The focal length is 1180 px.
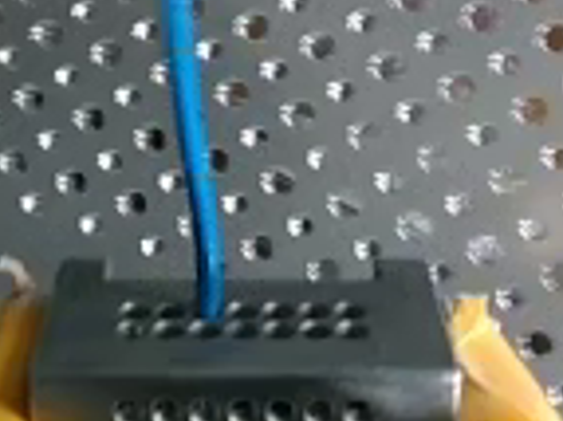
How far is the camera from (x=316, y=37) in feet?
1.089

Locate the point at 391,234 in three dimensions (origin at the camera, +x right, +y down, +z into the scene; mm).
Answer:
(30, 6, 330)

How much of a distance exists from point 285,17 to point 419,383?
23.1cm

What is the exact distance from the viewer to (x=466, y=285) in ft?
1.070

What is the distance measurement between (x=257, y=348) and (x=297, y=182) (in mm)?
220

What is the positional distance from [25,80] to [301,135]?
0.086m

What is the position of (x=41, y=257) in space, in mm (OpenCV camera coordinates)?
(-72, 14, 353)

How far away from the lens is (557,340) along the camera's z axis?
0.322 metres

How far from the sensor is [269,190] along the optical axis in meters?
0.337

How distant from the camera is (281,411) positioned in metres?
0.114

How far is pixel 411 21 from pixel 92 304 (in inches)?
8.59

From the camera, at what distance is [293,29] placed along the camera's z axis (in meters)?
0.332

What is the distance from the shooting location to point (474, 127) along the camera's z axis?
0.325 meters

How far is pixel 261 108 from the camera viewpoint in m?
0.335

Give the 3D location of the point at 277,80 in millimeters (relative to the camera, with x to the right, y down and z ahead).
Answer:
(-1, -37, 334)

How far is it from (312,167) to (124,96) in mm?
61

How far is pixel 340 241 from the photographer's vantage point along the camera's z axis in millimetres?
333
